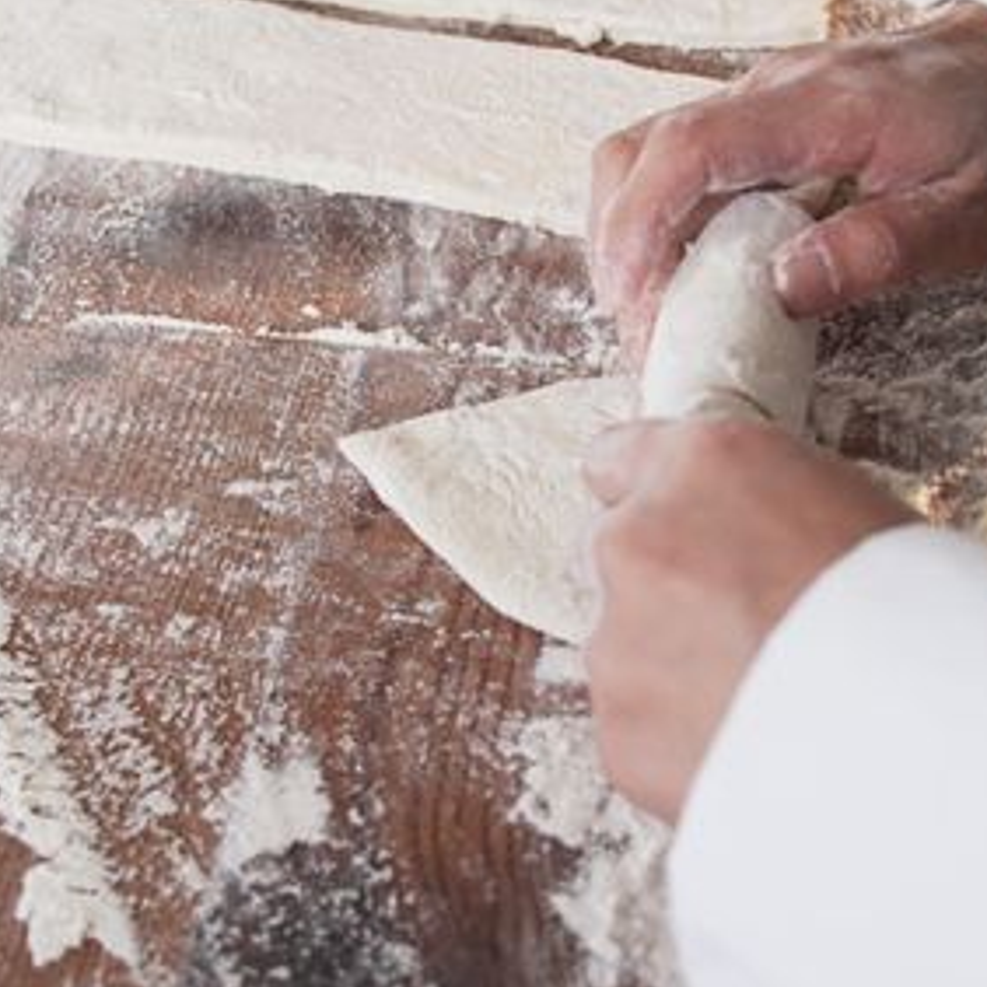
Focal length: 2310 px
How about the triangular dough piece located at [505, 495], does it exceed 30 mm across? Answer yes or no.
yes
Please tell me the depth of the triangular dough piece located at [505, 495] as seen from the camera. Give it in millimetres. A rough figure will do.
The camera sees the triangular dough piece located at [505, 495] at a depth of 715 mm.
